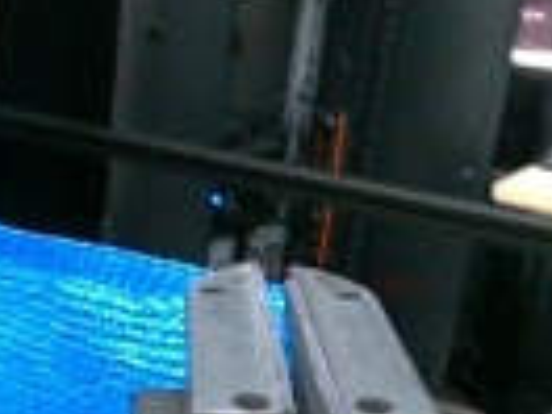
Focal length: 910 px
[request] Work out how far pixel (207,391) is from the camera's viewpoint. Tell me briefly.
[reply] 0.3 ft, roughly.
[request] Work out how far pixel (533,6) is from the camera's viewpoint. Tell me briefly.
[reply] 5.0 ft, roughly.
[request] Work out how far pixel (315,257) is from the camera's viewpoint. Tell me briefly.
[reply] 7.1 ft, roughly.
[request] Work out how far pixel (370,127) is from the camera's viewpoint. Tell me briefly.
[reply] 6.7 ft, roughly.
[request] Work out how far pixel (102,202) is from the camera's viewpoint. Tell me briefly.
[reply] 5.0 ft, roughly.
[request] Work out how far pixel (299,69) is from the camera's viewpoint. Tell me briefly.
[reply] 6.9 ft, roughly.
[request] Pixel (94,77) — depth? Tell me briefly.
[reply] 5.7 ft or so.
